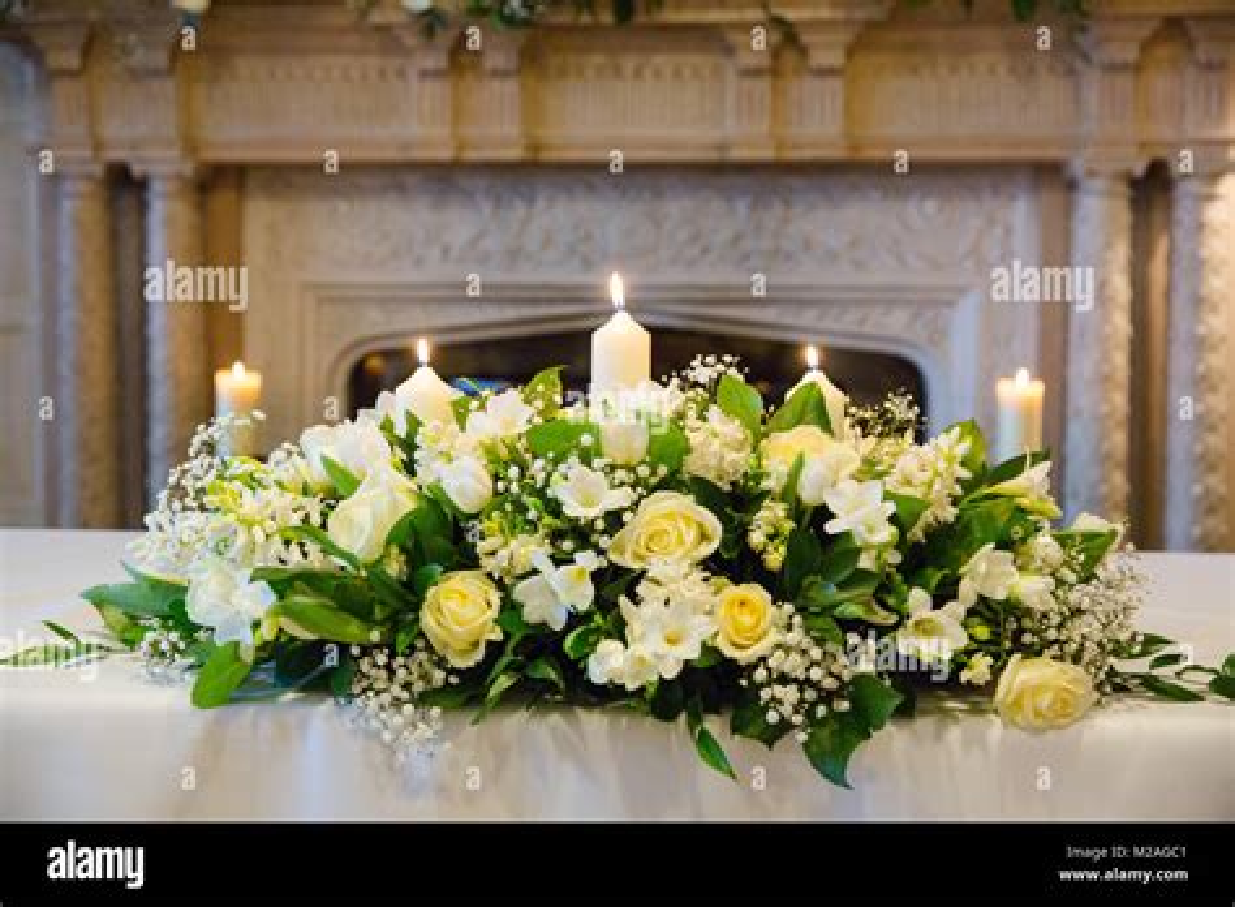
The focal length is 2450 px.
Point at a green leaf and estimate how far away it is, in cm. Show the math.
Pixel: (326, 621)
Endpoints: (280, 603), (379, 639)
Apparent size = sqrt((379 - 280)^2 + (639 - 603)^2) = 105 px
True size: about 8.3 cm
Depth = focal length * true size / apparent size = 2450 * 8.3 / 105 = 193.7 cm
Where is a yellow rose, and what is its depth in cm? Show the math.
Pixel: (665, 532)
Endpoints: (610, 548), (717, 519)
Apparent size = sqrt((717 - 610)^2 + (548 - 519)^2) = 111 px
True size: about 8.7 cm
Depth = focal length * true size / apparent size = 2450 * 8.7 / 111 = 192.0 cm
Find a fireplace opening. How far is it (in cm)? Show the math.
Pixel: (665, 360)
Endpoints: (358, 366), (915, 366)
Apparent size = 915 - 358 = 557 px
True size: about 103.4 cm
Depth = focal length * true size / apparent size = 2450 * 103.4 / 557 = 454.8 cm
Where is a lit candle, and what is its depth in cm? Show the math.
Pixel: (618, 347)
Endpoints: (618, 389), (621, 277)
Apparent size = sqrt((621 - 618)^2 + (389 - 277)^2) = 112 px
True size: about 9.4 cm
Depth = focal length * true size / apparent size = 2450 * 9.4 / 112 = 205.6 cm
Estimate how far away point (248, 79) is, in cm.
424.5
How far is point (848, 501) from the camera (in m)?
1.93
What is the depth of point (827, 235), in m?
4.32
